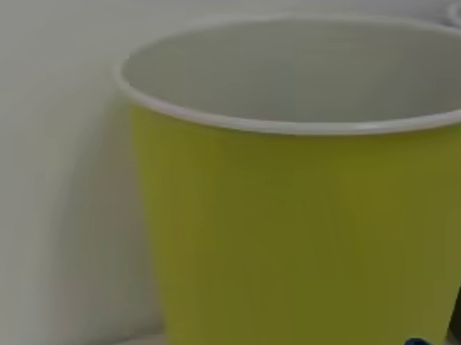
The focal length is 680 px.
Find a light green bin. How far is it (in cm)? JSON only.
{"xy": [315, 290], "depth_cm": 31.5}
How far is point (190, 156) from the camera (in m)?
0.30
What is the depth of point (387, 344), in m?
0.34
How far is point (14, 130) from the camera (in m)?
0.43
